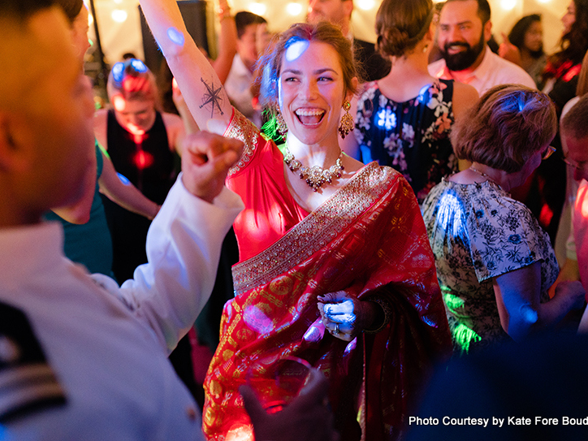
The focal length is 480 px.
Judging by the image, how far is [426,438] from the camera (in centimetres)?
59

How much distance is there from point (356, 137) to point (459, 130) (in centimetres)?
72

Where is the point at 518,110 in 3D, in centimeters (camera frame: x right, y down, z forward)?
(66, -32, 140)

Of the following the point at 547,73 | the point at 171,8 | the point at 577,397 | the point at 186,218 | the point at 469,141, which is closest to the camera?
the point at 577,397

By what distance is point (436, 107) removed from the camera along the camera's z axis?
6.66ft

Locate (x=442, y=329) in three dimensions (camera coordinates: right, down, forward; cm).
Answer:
(41, 30, 133)

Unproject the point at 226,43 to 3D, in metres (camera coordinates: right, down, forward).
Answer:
(-0.32, -0.84, 2.24)

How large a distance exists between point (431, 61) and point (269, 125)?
2.29 meters

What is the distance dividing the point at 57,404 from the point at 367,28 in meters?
5.38

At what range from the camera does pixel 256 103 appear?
3.14 meters

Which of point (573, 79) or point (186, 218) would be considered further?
point (573, 79)

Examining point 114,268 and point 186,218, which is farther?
point 114,268

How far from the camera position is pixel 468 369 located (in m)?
0.59

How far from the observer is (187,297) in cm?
70

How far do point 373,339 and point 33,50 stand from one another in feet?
3.63

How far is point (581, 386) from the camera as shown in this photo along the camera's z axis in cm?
54

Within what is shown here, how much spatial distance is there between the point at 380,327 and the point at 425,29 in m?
1.40

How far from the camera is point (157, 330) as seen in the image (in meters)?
0.70

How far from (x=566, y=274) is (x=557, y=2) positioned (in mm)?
3757

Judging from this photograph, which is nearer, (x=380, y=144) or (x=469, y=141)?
(x=469, y=141)

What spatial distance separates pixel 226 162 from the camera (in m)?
0.63

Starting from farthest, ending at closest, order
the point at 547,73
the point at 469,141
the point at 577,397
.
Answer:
the point at 547,73 > the point at 469,141 > the point at 577,397

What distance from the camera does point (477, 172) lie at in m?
1.48
